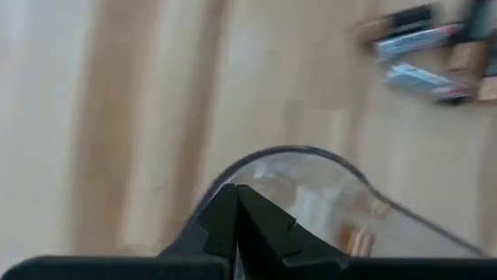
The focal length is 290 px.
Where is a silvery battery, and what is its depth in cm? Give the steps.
Location: (428, 39)
Edge pixels: (377, 52), (457, 30)
Span in pixels = √((457 - 377)² + (52 - 30)²) = 83 px
True span ≈ 5.5 cm
Distance = focal length · true span / span in pixels = 290 · 5.5 / 83 = 19.2 cm
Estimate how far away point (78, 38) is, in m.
0.193
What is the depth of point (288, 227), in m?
0.072
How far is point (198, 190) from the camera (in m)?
0.196
